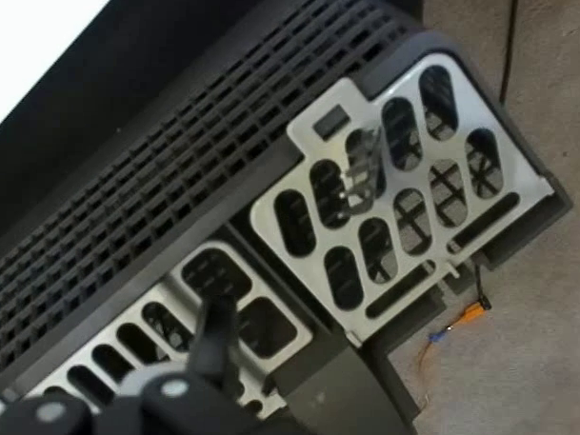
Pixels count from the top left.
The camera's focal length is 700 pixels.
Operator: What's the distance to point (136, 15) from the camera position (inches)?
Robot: 12.9 in
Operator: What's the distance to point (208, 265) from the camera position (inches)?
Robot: 9.9 in
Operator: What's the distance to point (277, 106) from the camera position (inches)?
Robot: 10.5 in
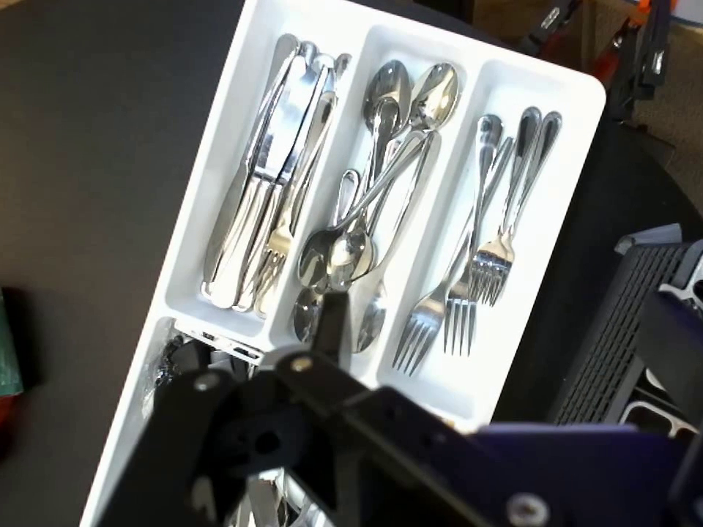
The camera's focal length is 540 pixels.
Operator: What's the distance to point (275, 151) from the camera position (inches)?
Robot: 18.1 in
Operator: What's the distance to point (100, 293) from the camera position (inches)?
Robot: 20.2 in
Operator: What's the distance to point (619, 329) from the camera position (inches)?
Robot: 14.4 in
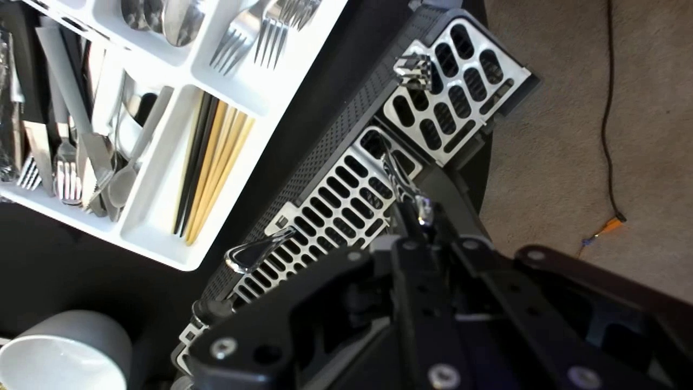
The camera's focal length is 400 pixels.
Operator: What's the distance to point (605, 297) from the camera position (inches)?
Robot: 4.0 in
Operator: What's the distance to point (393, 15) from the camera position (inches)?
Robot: 15.8 in
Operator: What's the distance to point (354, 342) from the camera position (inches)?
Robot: 4.8 in
